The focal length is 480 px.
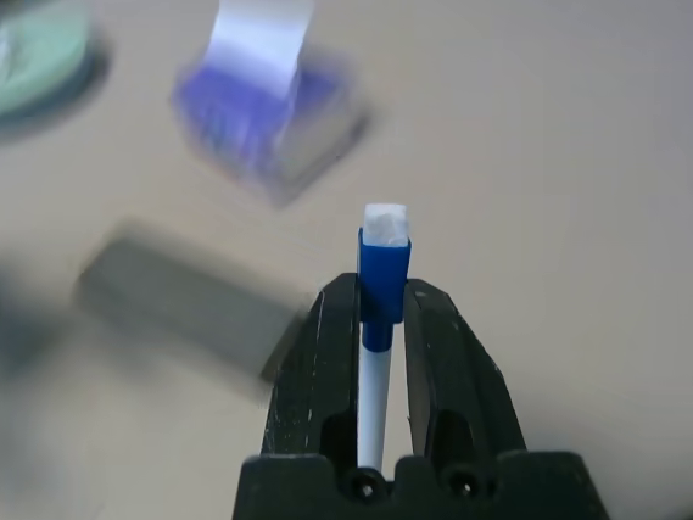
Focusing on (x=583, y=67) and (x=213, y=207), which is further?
(x=583, y=67)

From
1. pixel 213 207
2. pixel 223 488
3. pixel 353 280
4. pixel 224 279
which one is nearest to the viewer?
pixel 353 280

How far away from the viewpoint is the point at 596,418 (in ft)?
0.841

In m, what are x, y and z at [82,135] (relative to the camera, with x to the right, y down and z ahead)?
(-0.250, -0.118, 0.441)

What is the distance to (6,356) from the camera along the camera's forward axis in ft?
0.995

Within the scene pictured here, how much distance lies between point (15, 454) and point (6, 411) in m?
0.031

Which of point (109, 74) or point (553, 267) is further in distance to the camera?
point (109, 74)

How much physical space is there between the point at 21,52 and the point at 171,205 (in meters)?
0.307

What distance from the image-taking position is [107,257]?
1.053ft

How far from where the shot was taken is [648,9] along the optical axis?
1.622 ft

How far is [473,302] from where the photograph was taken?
11.96 inches

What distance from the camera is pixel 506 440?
7.6 centimetres

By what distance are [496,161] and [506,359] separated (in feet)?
0.556

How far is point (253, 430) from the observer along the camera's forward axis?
265mm

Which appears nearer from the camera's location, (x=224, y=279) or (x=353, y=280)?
(x=353, y=280)

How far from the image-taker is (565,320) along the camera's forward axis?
292 mm

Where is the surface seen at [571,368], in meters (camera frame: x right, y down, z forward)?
(0.127, 0.061, 0.273)

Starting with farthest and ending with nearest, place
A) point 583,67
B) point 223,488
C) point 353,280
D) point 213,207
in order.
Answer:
point 583,67 > point 213,207 > point 223,488 > point 353,280

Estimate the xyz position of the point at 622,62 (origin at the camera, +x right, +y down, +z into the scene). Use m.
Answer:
(0.256, -0.183, 0.443)

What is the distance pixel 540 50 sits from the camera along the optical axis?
1.524ft

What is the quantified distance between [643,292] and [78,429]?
348 millimetres

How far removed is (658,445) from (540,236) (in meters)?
0.141

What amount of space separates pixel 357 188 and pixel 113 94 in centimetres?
29.3
